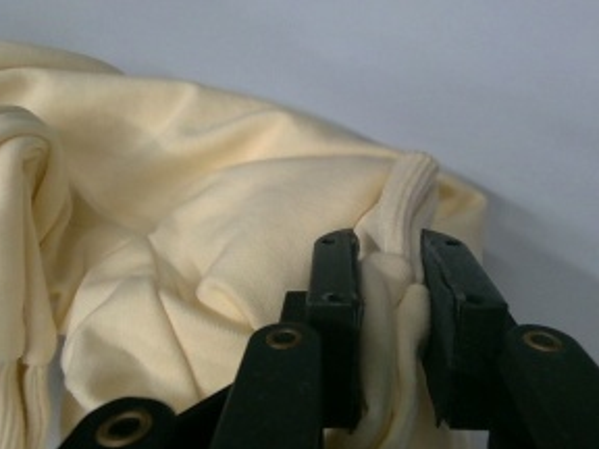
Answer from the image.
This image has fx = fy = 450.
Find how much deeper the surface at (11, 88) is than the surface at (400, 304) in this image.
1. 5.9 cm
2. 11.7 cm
2. 11.7 cm
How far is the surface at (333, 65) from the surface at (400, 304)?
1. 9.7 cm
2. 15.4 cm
2. 15.4 cm
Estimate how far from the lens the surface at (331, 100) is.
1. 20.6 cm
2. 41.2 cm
1. 20.6 cm
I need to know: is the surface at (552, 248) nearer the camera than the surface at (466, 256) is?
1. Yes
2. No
2. No
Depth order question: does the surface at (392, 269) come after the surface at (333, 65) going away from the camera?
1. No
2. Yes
1. No
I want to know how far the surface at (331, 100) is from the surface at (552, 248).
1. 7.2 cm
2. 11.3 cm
2. 11.3 cm
